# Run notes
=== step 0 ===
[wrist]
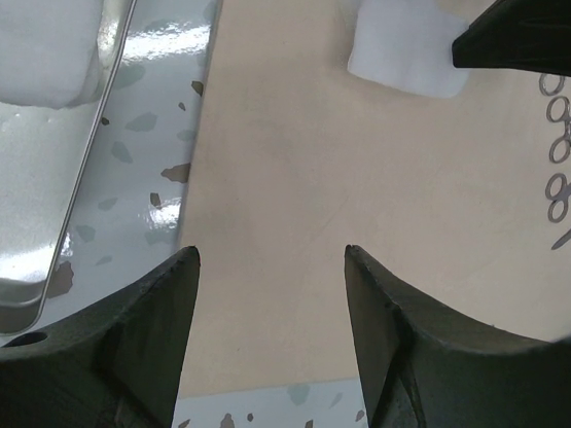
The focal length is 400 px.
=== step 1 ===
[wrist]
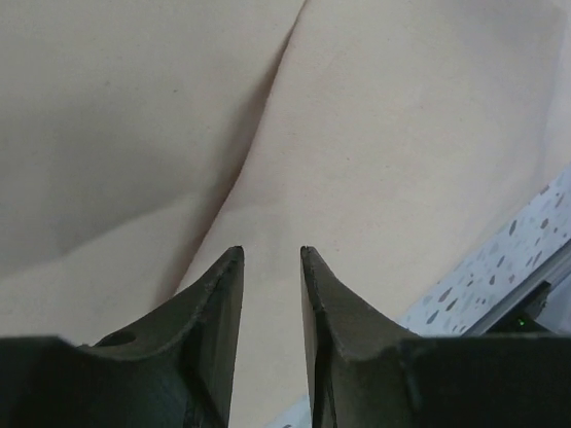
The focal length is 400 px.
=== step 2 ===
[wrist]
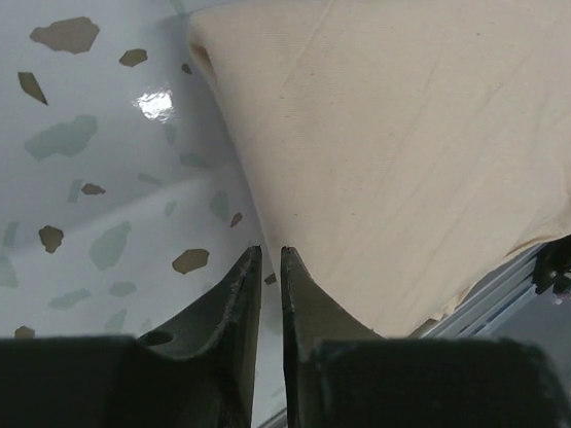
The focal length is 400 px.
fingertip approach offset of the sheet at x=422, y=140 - 5.2 cm
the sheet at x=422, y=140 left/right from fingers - 6.5 cm to the right
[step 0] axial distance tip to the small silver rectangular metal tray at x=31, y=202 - 5.1 cm
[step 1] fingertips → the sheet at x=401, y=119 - 12.7 cm
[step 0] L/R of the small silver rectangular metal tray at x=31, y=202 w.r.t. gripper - left
